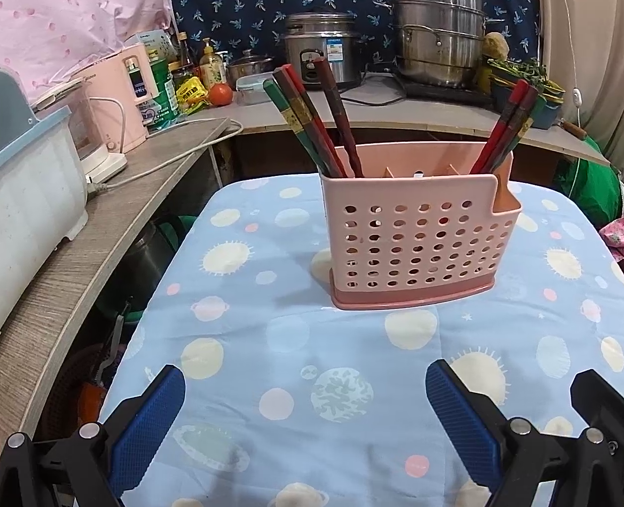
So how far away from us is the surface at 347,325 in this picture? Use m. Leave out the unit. 0.285
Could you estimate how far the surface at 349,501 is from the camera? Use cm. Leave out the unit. 16.7
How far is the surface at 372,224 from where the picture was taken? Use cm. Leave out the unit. 23.5
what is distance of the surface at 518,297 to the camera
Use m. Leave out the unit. 0.279
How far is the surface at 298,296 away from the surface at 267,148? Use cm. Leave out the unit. 59.4
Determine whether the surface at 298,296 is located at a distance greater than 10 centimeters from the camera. yes
